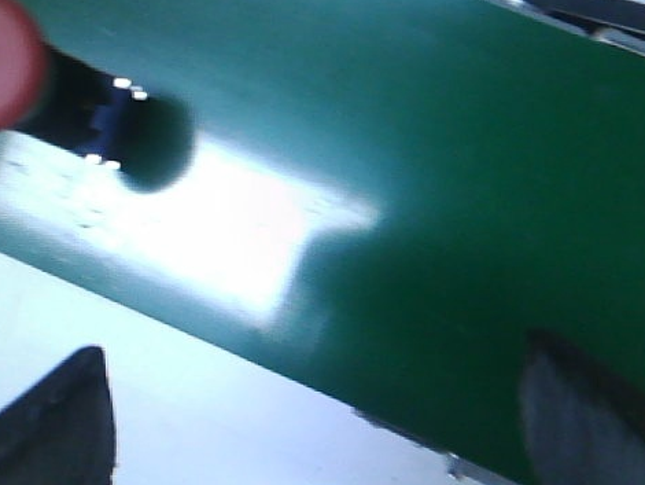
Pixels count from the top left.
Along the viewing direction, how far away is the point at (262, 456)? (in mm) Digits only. 307
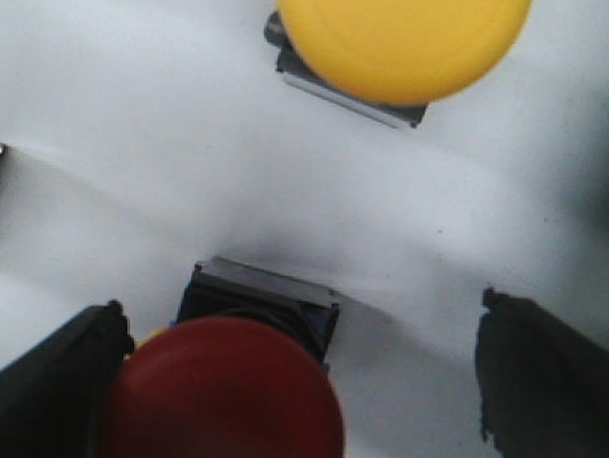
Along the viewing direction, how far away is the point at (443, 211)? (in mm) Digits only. 172
